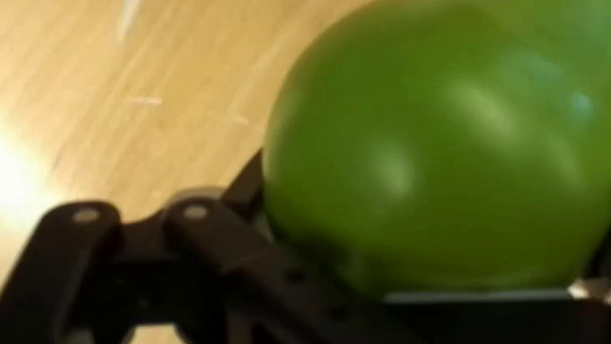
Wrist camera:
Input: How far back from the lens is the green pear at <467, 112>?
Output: 10.1 cm
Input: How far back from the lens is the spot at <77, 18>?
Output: 21.8 cm
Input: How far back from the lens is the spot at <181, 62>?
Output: 22.4 cm
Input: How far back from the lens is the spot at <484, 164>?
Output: 10.1 cm
